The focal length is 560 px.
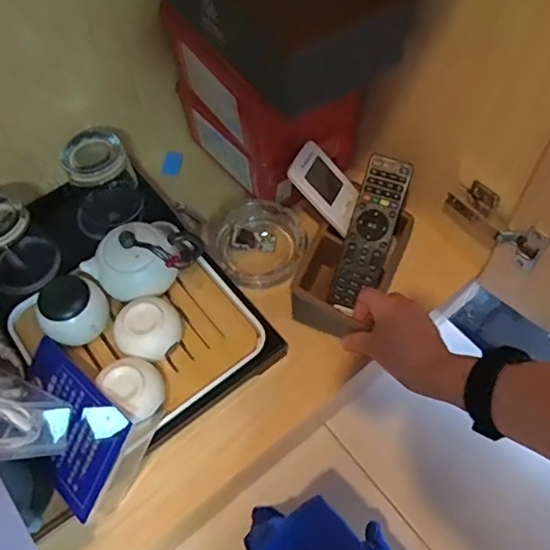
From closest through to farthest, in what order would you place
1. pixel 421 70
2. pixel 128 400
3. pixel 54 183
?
pixel 128 400 → pixel 421 70 → pixel 54 183

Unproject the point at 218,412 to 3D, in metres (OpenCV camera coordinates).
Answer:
(-0.057, 0.138, 0.560)

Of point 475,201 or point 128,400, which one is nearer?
point 128,400

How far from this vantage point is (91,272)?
56.3 centimetres

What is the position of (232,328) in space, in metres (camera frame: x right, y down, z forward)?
(-0.043, 0.054, 0.568)

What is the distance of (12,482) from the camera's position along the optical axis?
0.478 m

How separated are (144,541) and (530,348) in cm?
47.6

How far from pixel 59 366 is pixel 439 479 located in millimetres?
406

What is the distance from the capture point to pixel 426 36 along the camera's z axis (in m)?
0.516

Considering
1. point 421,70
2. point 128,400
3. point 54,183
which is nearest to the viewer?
point 128,400

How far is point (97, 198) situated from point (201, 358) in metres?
0.246

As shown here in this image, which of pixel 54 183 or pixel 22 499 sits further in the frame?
pixel 54 183

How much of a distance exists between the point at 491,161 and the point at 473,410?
0.241 m

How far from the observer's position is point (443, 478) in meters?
0.594

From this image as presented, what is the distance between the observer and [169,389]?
1.763 ft

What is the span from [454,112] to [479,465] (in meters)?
0.365

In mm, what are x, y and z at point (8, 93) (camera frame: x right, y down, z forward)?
(-267, -183, 561)

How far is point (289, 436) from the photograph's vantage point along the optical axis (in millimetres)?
573

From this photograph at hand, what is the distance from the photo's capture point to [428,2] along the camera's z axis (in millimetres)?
492

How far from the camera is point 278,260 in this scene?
0.647 metres

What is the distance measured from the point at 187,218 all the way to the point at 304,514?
1.290 ft

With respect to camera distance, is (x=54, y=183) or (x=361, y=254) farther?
(x=54, y=183)

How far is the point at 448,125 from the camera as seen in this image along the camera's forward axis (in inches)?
21.64
